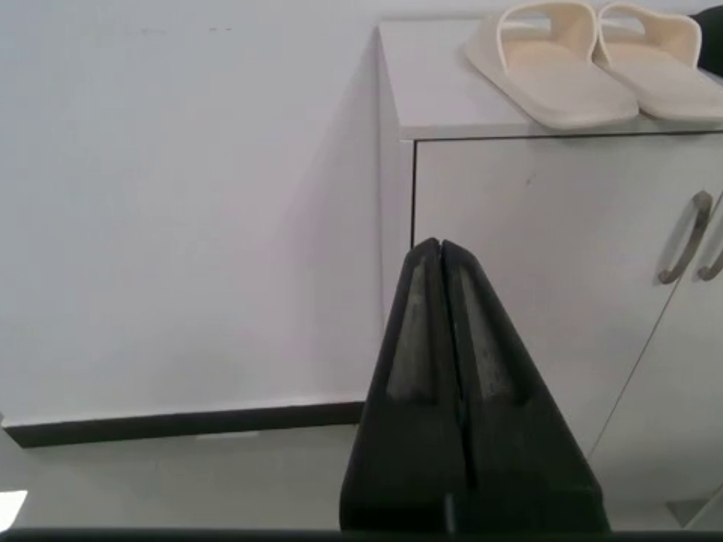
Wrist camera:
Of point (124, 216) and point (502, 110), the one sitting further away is point (124, 216).
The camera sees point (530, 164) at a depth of 307 millimeters.
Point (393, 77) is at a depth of 352 millimeters.
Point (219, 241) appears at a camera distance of 641 millimeters.
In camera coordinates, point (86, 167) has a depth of 565 millimeters.
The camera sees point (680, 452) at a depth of 590 millimeters.
